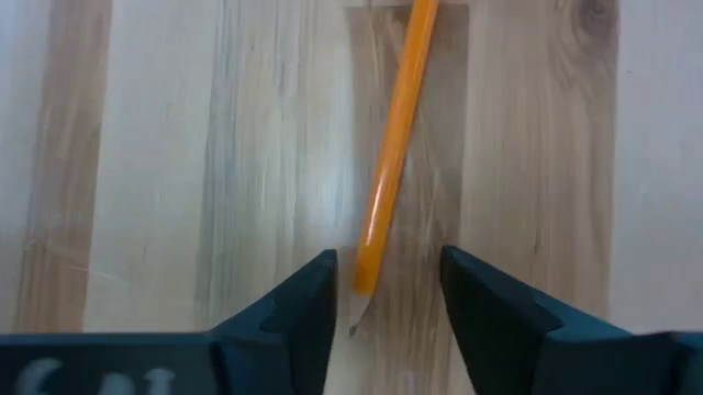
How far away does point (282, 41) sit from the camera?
0.402 ft

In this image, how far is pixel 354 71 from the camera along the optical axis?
118mm

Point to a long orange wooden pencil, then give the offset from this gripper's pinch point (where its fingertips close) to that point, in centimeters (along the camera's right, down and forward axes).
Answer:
[391,165], offset (0.1, -3.1, 0.3)

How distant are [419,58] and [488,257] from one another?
2.59 inches

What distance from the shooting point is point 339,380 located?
0.11 metres

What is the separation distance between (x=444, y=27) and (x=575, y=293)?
3.60 inches

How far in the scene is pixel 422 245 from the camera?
112 mm

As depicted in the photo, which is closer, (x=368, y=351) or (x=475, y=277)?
(x=475, y=277)

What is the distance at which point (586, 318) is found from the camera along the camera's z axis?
6.3cm

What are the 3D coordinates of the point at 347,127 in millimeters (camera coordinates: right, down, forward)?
(-2, -24, 117)

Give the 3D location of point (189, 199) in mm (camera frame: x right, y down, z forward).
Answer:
(-58, -1, 125)

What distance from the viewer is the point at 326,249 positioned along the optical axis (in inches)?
4.13

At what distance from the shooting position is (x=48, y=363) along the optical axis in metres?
0.04

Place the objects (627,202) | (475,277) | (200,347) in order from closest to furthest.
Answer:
(200,347), (475,277), (627,202)

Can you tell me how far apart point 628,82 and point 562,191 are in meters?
0.04

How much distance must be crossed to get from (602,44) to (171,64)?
0.14m

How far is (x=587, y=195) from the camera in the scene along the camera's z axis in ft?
0.34

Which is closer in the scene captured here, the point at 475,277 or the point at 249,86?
the point at 475,277
